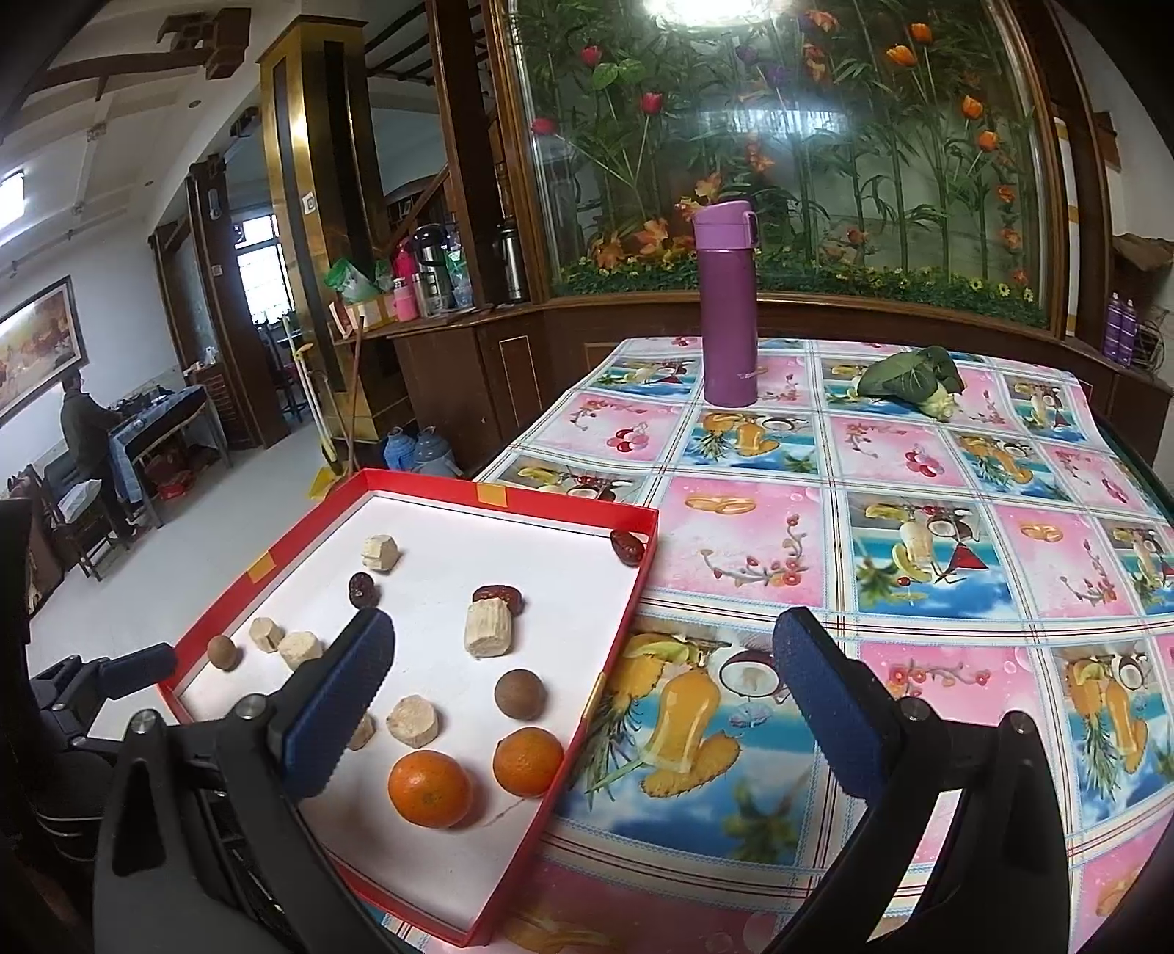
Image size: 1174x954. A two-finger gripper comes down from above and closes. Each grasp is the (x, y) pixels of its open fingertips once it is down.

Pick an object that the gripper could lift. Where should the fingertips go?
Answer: [[395, 839], [481, 756]]

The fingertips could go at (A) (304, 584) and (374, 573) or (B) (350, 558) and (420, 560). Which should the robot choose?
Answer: B

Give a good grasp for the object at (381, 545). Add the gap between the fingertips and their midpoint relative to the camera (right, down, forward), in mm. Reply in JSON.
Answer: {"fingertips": [[356, 576], [409, 545]], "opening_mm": 46, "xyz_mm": [-140, 54, 294]}

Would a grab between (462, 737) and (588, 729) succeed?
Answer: No

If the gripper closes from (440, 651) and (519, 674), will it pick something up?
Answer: No

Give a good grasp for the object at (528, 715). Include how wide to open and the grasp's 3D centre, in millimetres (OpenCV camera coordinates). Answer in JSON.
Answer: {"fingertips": [[478, 715], [565, 686]], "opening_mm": 45, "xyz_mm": [-29, 105, 199]}

